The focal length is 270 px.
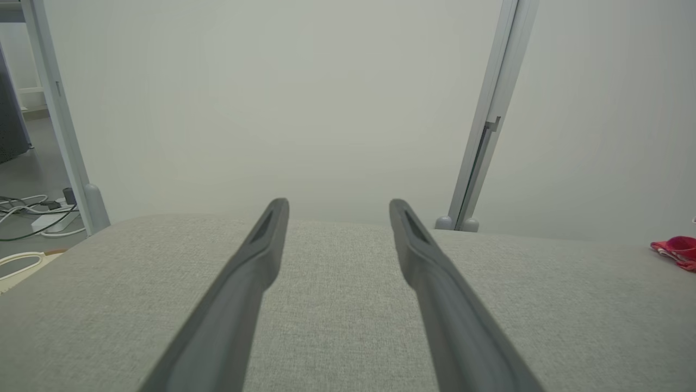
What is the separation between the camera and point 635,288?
297mm

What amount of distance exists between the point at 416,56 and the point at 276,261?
587 millimetres

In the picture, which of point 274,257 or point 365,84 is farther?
point 365,84

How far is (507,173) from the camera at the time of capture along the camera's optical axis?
2.149 feet

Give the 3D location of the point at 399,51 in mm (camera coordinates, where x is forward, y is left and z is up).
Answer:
(558, -110, 287)

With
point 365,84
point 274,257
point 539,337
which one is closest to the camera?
point 274,257

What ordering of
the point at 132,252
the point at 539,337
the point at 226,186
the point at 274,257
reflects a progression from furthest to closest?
the point at 226,186 > the point at 132,252 > the point at 539,337 > the point at 274,257

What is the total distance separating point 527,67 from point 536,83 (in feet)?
0.14

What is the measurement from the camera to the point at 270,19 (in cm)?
54.7

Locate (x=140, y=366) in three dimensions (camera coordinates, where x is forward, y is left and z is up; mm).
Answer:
(188, 152, -131)

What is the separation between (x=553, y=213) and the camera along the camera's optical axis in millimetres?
691

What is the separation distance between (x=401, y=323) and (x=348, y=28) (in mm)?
548

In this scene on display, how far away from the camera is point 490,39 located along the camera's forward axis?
539mm

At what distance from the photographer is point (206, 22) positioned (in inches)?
21.86

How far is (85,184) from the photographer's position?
0.75 meters

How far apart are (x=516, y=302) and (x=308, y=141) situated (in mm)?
521

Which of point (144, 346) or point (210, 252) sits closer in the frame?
point (144, 346)

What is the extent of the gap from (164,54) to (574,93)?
36.05 inches

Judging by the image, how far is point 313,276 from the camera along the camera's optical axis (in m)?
0.29

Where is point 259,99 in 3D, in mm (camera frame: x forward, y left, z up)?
(615, 202, 204)

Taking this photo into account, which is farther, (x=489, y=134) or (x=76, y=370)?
(x=489, y=134)

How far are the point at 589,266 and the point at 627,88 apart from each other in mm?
494

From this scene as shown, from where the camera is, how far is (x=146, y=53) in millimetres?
587
